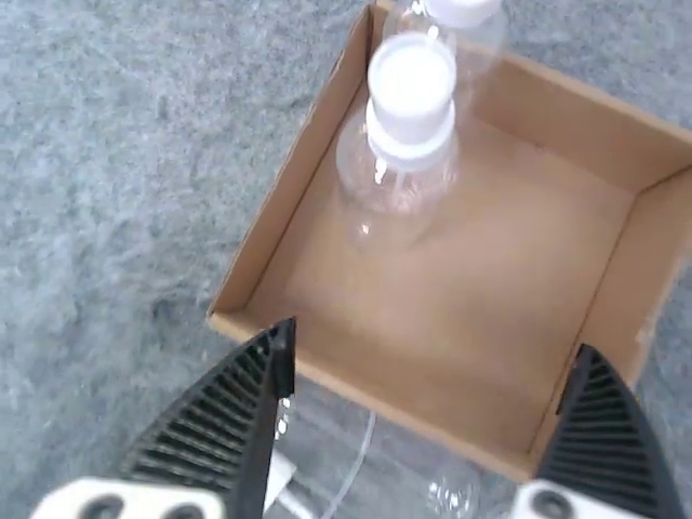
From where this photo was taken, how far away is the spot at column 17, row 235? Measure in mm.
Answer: 236
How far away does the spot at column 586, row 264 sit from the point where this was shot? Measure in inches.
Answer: 9.4
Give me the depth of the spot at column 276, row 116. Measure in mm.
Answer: 249
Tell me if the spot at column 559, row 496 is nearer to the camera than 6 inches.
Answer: Yes.
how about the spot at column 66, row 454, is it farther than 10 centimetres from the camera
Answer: Yes.
